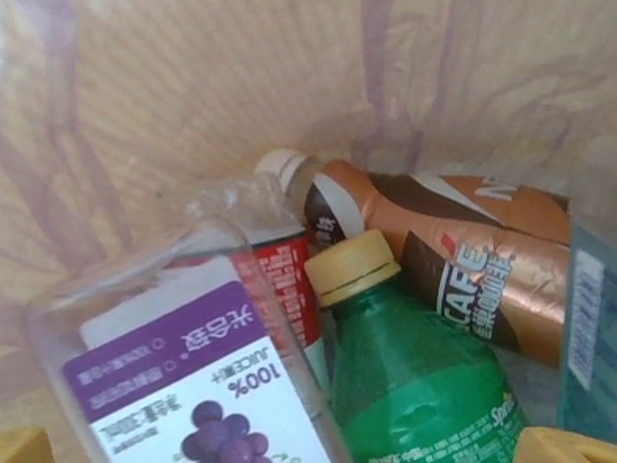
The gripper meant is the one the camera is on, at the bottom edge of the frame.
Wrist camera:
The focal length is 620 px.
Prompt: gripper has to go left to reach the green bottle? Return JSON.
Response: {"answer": false}

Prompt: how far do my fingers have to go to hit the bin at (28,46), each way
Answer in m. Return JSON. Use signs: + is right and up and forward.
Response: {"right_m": -0.062, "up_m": 0.046, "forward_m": 0.084}

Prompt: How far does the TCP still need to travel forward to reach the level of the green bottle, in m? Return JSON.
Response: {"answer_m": 0.075}

